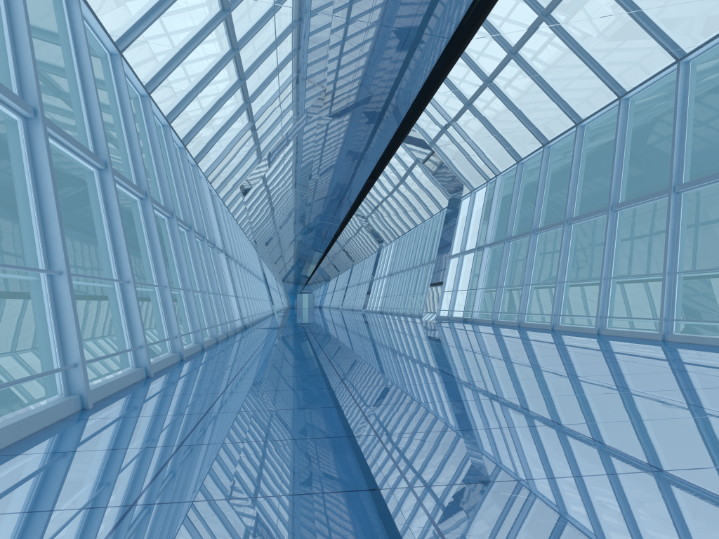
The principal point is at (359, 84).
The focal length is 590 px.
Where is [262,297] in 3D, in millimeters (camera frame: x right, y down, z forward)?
(-2947, 6501, 18147)

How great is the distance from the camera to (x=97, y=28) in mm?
8478

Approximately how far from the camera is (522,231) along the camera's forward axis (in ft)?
113

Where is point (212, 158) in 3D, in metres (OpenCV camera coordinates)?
(-3.91, 1.98, 15.79)

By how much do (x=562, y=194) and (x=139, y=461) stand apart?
35574mm

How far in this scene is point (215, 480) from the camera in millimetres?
2400

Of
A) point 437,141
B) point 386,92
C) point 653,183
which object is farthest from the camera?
point 653,183

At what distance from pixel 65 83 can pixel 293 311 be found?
3281 cm

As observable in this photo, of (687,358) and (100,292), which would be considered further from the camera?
(100,292)

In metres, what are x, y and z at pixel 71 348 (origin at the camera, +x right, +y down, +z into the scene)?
(-2.12, 1.95, 4.38)

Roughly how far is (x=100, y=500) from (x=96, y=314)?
2061 centimetres

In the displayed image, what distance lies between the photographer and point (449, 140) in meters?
12.4

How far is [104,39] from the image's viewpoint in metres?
8.84

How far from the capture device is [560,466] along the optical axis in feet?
8.03

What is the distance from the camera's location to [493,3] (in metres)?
6.33

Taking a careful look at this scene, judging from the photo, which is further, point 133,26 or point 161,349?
point 161,349

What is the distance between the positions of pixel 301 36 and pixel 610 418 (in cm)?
545

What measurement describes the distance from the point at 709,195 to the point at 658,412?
39235 mm

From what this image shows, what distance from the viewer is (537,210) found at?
1536cm

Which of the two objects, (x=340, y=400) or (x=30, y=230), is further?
(x=30, y=230)

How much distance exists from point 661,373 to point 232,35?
6.09 metres

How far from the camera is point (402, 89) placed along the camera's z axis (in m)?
8.84

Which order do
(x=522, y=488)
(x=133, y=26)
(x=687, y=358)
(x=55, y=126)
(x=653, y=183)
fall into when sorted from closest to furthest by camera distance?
(x=522, y=488) < (x=55, y=126) < (x=687, y=358) < (x=133, y=26) < (x=653, y=183)
